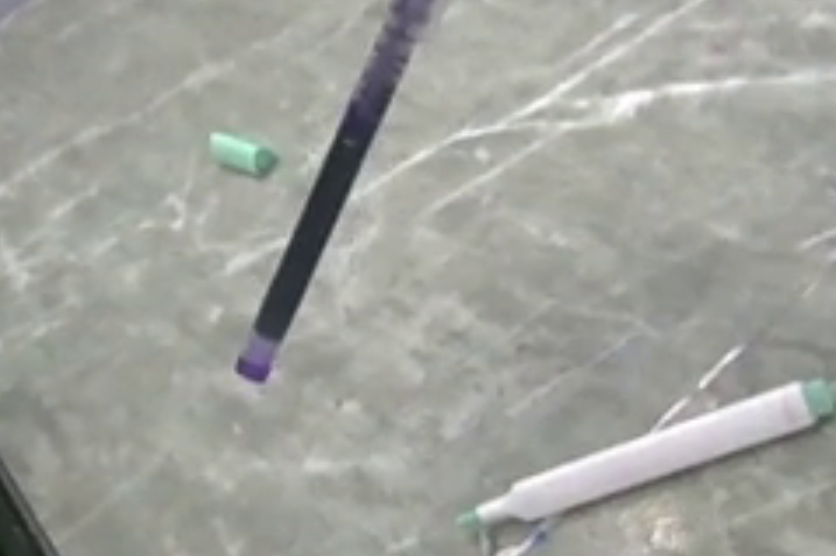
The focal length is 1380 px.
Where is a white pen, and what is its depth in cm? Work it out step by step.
Pixel: (743, 424)
Edges: (463, 521), (833, 394)
Apparent size = √((833 − 463)² + (521 − 394)²) = 391 px
True size ≈ 11.2 cm
Distance from the camera = focal length × true size ÷ apparent size = 1380 × 11.2 ÷ 391 = 39.5 cm
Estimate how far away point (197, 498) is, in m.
0.49
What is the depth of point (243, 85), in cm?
61.2
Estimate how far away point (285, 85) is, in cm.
59.7
